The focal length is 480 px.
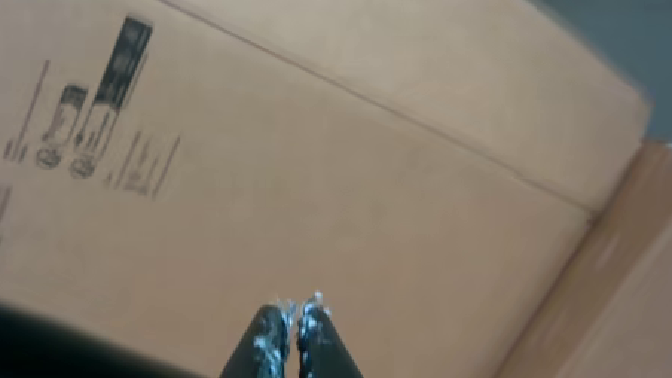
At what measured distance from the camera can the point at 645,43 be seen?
5.564ft

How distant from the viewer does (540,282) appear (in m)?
0.595

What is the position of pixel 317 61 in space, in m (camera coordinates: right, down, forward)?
(-0.015, -0.102, 0.383)

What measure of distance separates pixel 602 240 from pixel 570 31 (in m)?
0.237

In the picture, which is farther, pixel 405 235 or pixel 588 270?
pixel 588 270

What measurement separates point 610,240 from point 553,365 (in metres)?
0.150

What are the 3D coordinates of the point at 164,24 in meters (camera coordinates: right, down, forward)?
(-0.121, -0.116, 0.327)

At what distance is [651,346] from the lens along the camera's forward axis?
0.481 meters

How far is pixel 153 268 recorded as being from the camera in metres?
0.404

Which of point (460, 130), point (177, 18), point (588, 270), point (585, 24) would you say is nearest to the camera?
point (177, 18)

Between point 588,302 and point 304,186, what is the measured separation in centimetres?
34.5

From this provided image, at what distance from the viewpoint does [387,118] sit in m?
0.429

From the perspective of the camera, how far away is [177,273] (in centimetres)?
41.5

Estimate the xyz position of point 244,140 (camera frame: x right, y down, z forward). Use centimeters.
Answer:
(-7.5, -3.9, 38.7)

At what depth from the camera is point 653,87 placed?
5.539ft

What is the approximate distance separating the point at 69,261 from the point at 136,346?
0.346 feet

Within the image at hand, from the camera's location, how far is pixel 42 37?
0.301m

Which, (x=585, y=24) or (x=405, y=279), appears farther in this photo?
(x=585, y=24)

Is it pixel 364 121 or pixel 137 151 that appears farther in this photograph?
pixel 364 121

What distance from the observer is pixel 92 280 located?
0.387 metres

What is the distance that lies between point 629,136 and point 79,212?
1.806 feet

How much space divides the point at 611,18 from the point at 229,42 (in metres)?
1.839

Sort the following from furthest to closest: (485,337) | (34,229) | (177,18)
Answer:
(485,337) > (34,229) > (177,18)
